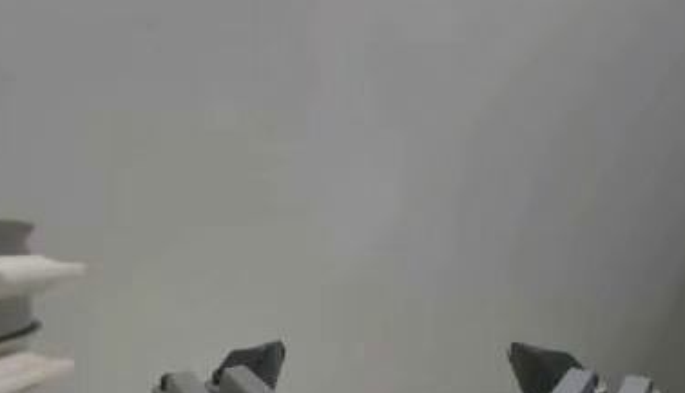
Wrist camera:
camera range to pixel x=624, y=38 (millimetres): 717
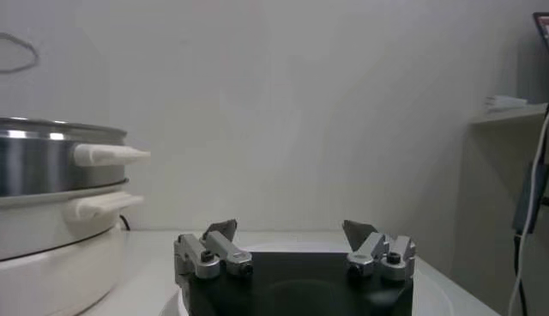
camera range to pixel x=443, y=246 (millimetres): 745
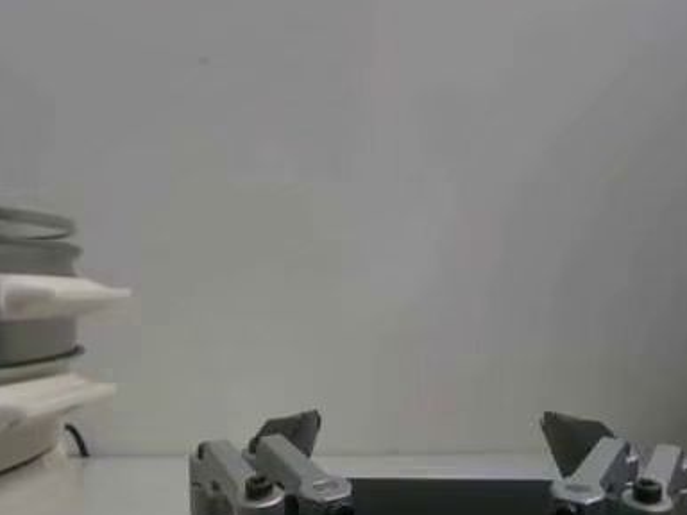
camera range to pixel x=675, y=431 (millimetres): 677
